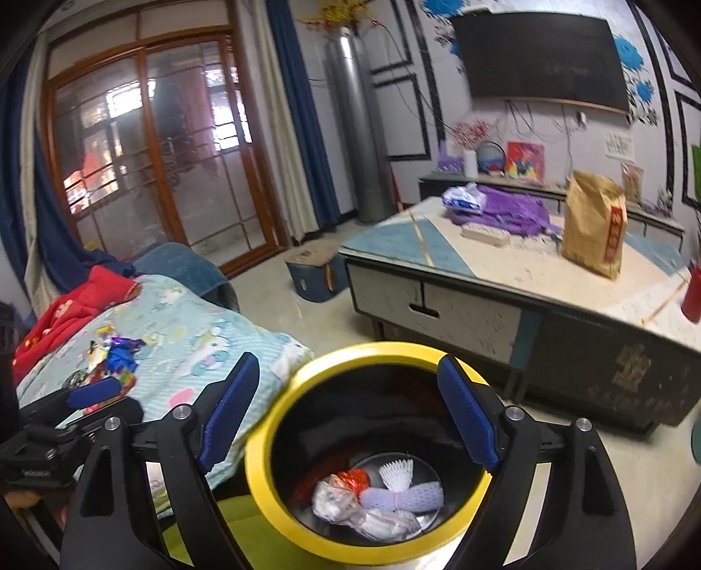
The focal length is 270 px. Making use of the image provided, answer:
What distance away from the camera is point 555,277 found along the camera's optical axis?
51.0 cm

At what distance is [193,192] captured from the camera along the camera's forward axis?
5.602ft

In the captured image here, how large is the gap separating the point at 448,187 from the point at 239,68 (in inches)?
76.24

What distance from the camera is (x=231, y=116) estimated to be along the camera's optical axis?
1.713 meters

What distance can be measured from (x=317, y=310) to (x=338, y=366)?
1049 millimetres

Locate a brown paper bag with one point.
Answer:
(593, 224)

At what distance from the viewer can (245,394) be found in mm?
98

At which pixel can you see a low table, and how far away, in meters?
[503,285], 0.540 meters

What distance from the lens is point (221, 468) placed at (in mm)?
206

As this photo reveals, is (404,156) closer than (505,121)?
No

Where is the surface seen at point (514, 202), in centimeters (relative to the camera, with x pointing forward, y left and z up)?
(82.5, -61.4, 31.6)

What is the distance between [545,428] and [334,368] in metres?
0.291

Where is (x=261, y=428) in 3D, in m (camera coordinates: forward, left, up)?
(0.258, 0.096, -0.155)

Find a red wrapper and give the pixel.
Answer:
[355, 477]

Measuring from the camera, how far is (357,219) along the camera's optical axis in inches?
99.38

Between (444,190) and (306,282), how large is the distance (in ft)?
3.707

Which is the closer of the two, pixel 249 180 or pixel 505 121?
pixel 505 121

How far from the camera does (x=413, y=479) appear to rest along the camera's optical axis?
37.2 cm

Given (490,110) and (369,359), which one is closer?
(369,359)

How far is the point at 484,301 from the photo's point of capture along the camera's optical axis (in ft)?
1.963

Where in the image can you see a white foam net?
[396,474]
